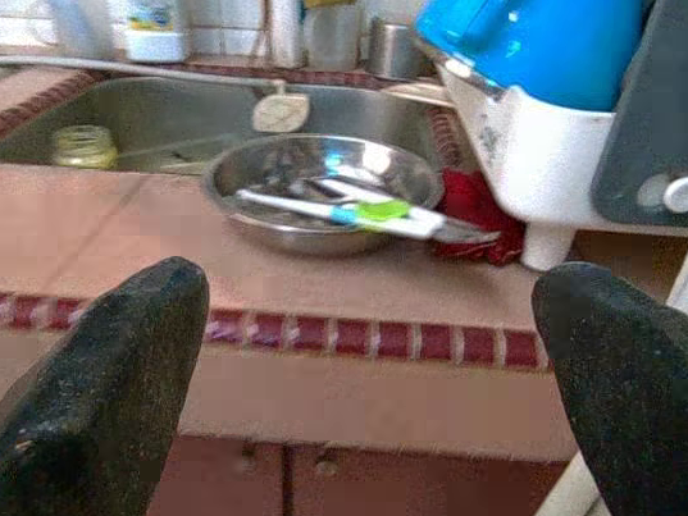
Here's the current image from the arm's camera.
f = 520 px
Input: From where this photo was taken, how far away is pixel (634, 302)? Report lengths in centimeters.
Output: Roughly 8 centimeters.
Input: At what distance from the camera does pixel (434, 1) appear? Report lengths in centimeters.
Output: Somewhere near 34 centimeters.
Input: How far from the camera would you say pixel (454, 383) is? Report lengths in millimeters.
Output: That's 243 millimeters.
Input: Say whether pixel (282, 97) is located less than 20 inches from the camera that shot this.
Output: No.
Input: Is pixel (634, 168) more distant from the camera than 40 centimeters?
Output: No.
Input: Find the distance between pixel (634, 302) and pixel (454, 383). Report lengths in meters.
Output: About 0.17 meters, straight-line.
